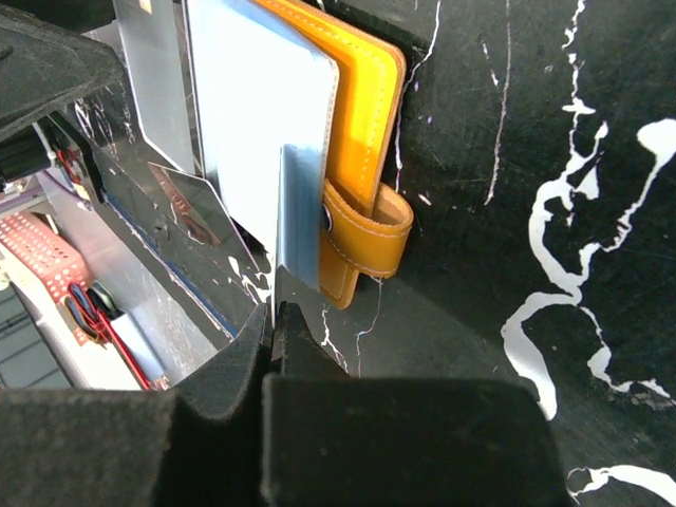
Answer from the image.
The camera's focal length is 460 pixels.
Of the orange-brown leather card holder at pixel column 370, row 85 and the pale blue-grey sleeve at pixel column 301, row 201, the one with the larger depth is the pale blue-grey sleeve.
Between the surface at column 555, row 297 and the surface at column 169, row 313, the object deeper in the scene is the surface at column 169, row 313.
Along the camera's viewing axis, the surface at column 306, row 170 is 13.8 cm out.
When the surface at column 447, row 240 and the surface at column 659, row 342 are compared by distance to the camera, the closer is the surface at column 659, row 342.
